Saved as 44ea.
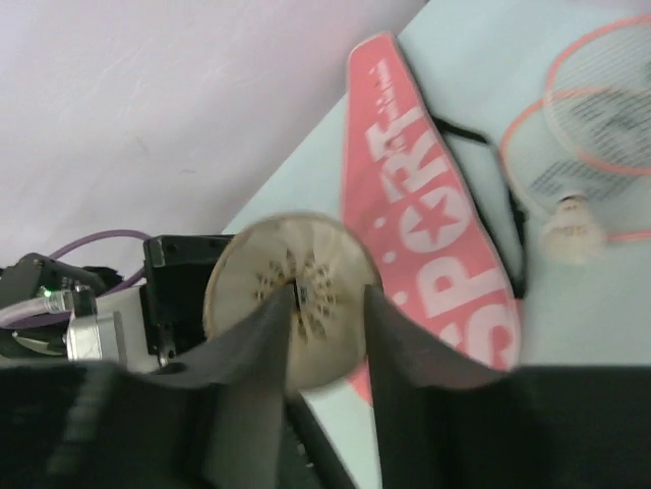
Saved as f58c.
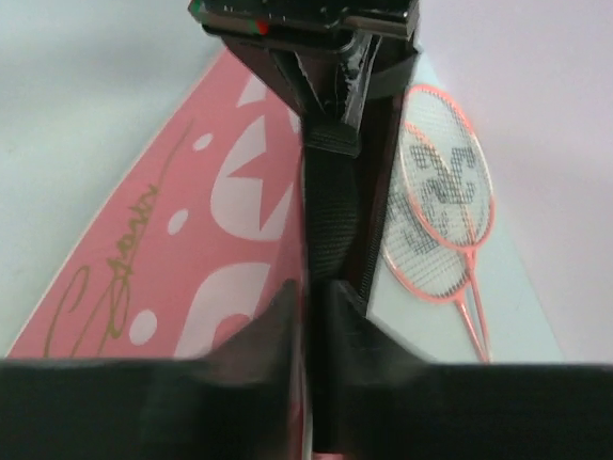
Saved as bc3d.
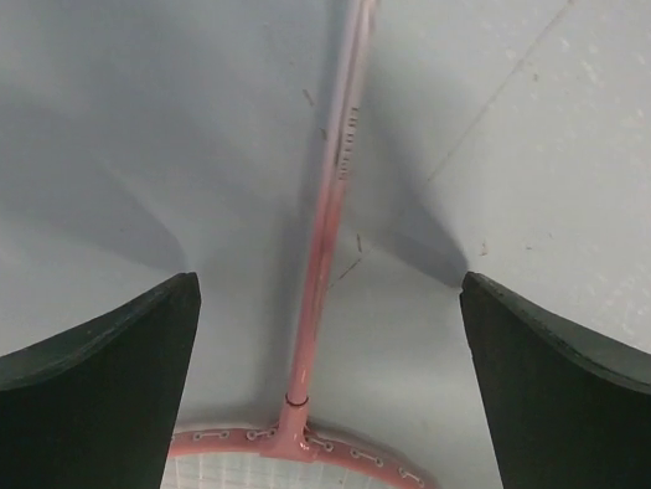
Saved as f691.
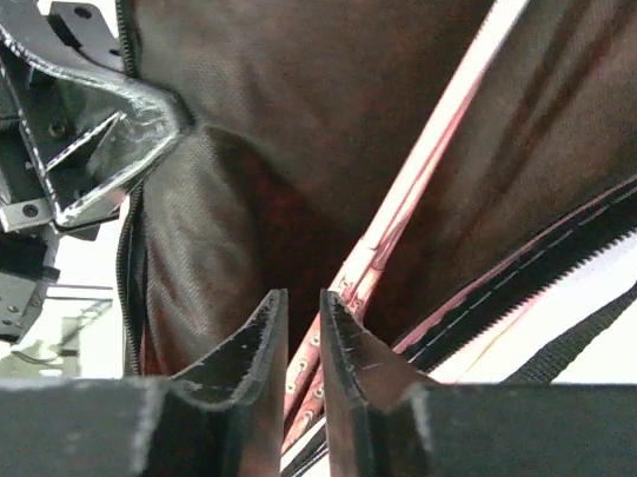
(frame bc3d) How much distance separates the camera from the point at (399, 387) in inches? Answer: 7
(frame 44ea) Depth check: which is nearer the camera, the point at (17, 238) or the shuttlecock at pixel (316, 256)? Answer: shuttlecock at pixel (316, 256)
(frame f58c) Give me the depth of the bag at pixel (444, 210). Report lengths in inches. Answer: 23
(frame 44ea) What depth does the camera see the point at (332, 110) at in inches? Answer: 32
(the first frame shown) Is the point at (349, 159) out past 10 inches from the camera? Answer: Yep.
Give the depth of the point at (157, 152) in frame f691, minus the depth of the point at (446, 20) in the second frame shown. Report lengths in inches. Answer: -17
